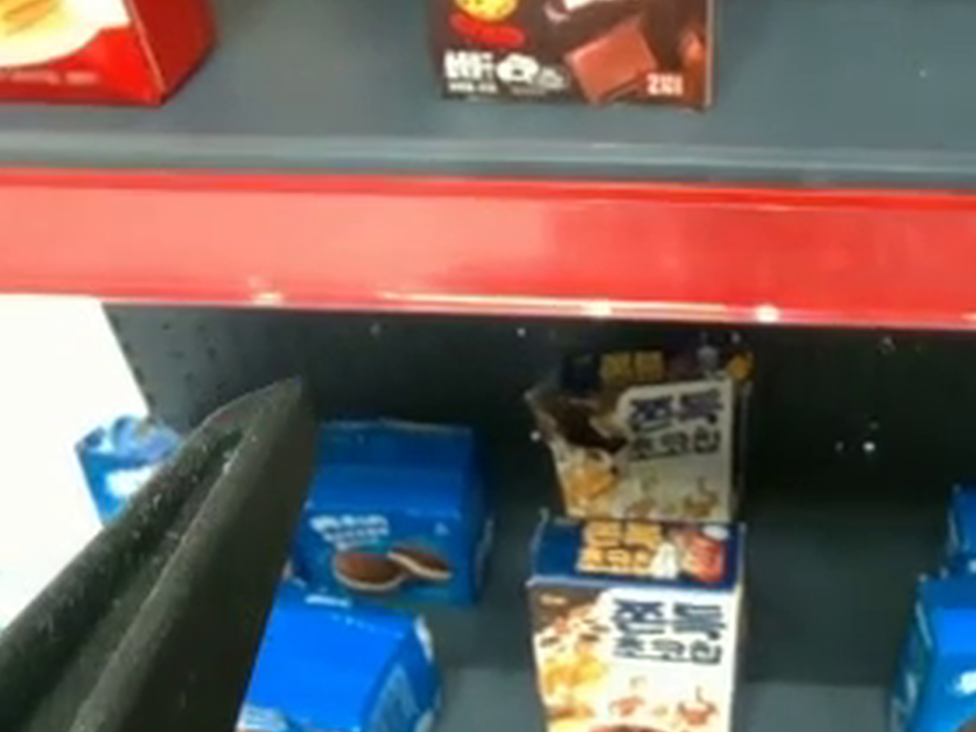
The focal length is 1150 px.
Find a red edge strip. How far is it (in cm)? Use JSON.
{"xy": [519, 250], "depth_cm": 32.7}
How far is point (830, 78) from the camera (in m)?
0.365
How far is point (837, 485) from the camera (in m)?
0.738
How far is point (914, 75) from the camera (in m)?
0.369
